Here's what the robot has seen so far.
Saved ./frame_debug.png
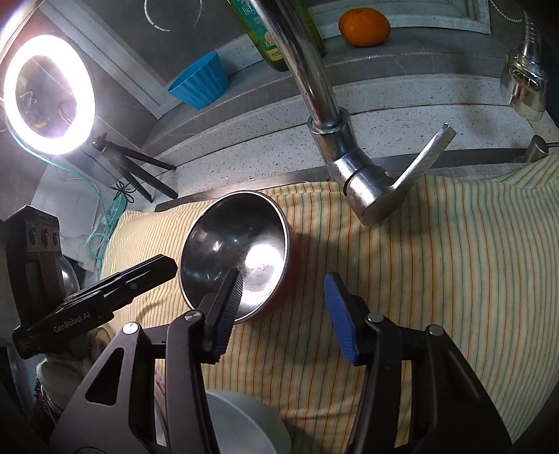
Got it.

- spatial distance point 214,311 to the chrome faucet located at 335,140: 143 millimeters
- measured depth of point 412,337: 63 millimeters
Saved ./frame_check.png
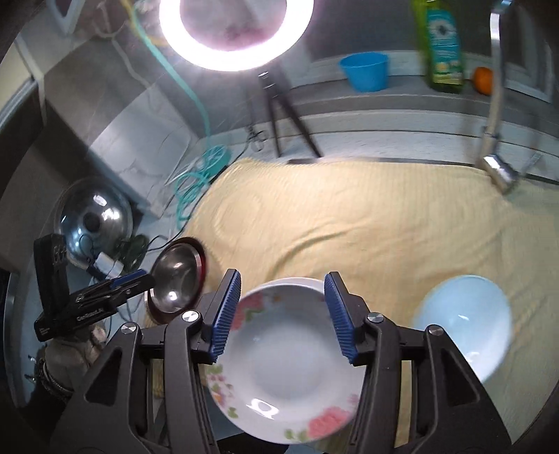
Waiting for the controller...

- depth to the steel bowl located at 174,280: 295 millimeters
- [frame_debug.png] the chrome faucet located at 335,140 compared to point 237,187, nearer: the chrome faucet located at 335,140
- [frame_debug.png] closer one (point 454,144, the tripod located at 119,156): point 454,144
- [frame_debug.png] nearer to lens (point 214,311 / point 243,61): point 214,311
